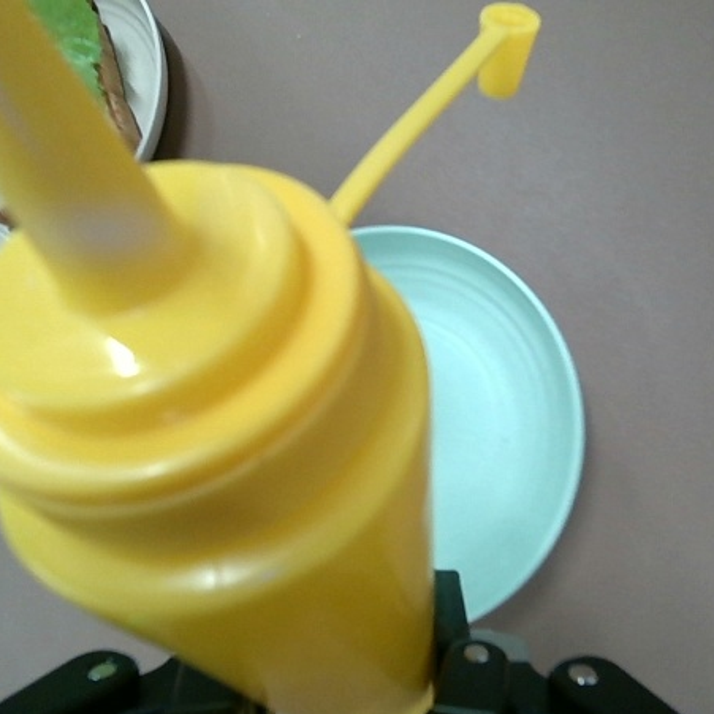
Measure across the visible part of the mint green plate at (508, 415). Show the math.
Physical size: about 15.8 cm
Opposite edges: (448, 236), (532, 574)
Size in the image = sqrt((532 - 448)^2 + (574 - 236)^2) = 348 px
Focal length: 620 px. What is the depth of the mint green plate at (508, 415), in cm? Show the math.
Distance from the camera = focal length * physical size / size in the image = 620 * 15.8 / 348 = 28.1 cm
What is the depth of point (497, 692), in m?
0.104
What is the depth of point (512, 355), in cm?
29.6
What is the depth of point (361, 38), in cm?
34.7
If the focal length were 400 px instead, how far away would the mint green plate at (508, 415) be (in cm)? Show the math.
Distance from the camera = focal length * physical size / size in the image = 400 * 15.8 / 348 = 18.2 cm
